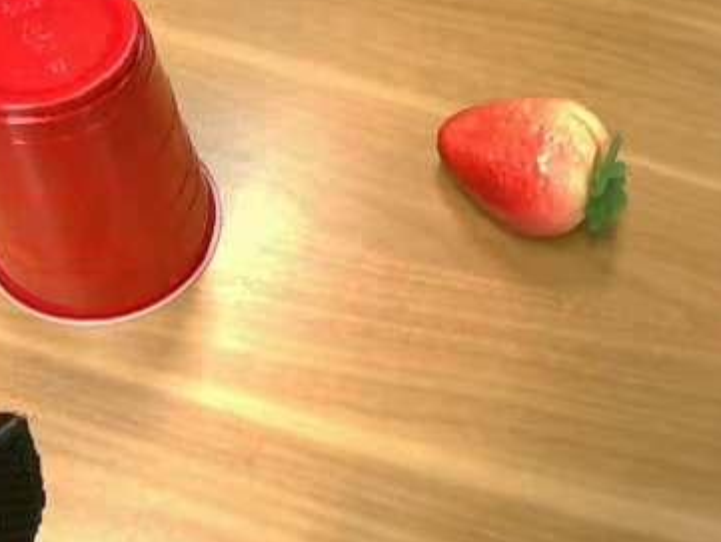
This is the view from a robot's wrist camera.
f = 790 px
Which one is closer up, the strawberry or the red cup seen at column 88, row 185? The red cup
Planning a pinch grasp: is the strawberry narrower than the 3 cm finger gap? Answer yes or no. No
